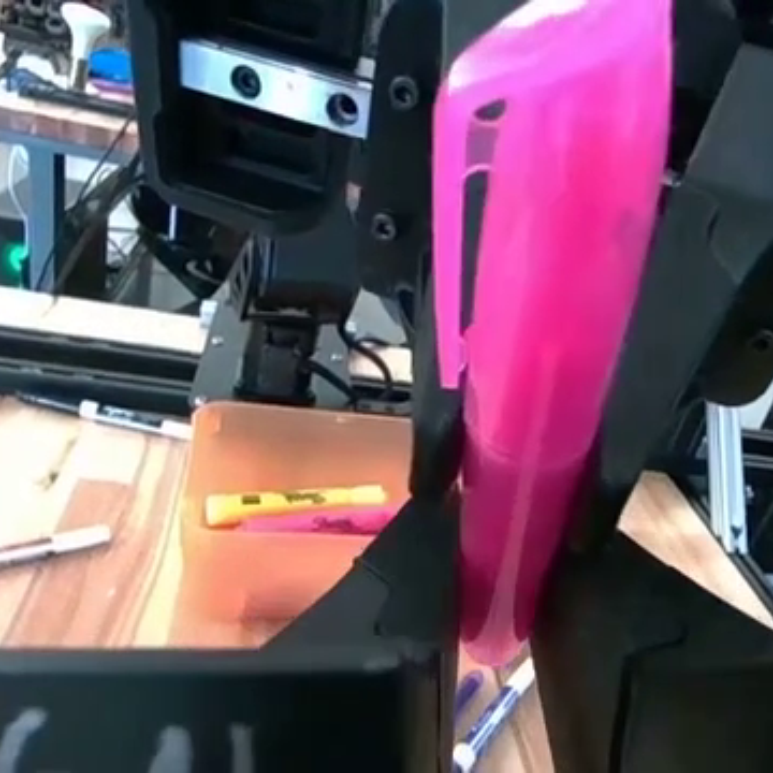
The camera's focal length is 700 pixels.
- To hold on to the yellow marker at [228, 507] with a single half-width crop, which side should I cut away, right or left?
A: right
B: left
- A
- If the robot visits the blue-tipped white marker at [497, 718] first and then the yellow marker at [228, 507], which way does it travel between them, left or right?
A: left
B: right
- A
